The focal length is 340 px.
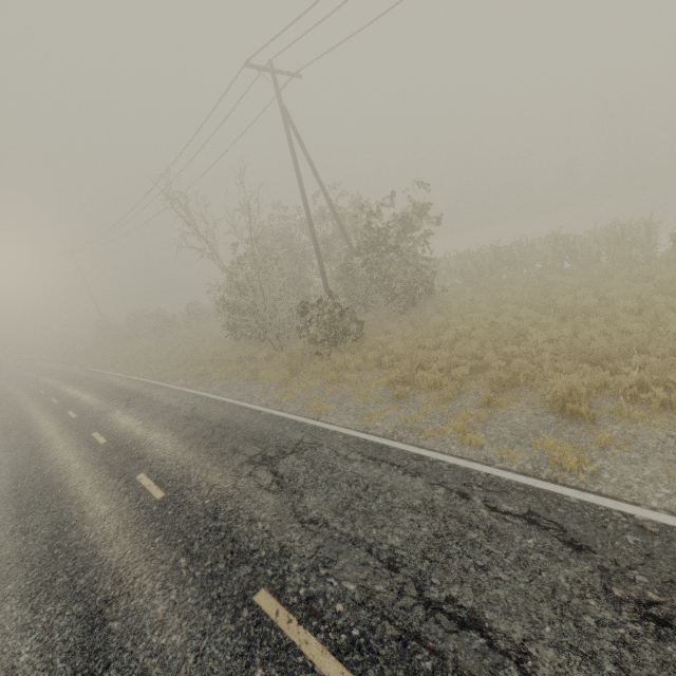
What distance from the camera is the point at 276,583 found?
4824 mm

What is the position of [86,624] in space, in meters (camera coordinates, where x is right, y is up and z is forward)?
(-3.84, -4.37, 5.15)

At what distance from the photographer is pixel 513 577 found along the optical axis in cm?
404

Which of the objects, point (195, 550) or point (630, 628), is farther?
point (195, 550)

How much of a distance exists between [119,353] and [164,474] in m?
28.3

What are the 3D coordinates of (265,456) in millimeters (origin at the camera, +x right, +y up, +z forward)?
(-1724, -2832, 8055)

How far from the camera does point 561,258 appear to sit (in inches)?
664

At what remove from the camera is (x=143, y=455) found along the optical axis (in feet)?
32.6

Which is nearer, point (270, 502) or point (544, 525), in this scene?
point (544, 525)

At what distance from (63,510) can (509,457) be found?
1039cm

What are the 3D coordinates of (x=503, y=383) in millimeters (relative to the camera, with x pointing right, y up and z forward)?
(3916, -1089, 8008)

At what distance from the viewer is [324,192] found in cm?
1664

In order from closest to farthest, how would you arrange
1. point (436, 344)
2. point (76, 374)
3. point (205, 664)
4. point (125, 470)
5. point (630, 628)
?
point (630, 628), point (205, 664), point (125, 470), point (436, 344), point (76, 374)

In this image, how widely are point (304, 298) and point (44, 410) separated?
15852 millimetres

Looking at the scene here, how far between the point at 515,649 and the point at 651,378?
5.89 meters

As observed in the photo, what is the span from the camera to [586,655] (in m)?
3.21

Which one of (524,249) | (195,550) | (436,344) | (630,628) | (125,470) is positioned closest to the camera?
(630,628)

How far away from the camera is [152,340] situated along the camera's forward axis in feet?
105

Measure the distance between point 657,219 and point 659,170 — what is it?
63.2 ft

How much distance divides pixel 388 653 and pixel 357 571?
104 centimetres

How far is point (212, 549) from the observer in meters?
5.76

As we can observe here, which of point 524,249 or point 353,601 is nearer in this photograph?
point 353,601
